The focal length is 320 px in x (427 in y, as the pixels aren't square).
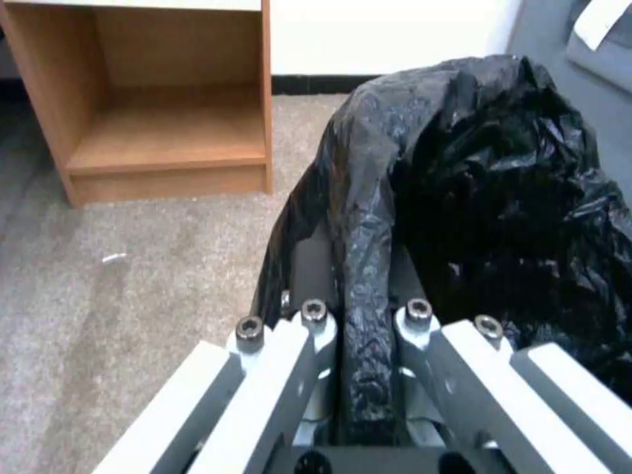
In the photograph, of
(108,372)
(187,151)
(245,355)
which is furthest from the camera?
(187,151)

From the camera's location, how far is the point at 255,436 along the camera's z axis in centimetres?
6.1

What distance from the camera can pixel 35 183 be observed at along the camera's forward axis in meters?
0.660

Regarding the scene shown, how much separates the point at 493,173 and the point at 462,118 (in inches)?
2.32

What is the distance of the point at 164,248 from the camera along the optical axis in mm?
582

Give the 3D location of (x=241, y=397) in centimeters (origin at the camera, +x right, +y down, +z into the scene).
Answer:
(-1.6, 2.6, 6.9)

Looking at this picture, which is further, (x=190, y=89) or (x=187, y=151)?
(x=190, y=89)

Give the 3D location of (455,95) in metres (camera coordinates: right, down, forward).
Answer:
(0.064, -0.048, 0.146)

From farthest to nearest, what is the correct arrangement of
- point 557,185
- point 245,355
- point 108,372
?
point 108,372 → point 557,185 → point 245,355

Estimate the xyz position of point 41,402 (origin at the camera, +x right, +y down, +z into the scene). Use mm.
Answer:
(-349, 160, 406)

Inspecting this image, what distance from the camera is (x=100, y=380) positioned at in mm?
430

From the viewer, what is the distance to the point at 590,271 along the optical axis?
0.710 ft

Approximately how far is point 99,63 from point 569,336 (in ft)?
3.040

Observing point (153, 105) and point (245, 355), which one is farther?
point (153, 105)

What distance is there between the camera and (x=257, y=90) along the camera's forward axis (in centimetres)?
85.7

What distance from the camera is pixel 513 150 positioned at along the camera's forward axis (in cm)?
19.0

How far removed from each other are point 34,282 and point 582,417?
67.9 centimetres

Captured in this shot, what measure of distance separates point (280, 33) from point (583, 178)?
2.856 ft

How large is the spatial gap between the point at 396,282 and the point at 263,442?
59 millimetres

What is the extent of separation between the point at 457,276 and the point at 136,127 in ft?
2.307

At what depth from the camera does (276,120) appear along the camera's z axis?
2.953 ft

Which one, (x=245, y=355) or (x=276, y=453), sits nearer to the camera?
(x=276, y=453)

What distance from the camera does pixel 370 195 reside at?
0.355ft
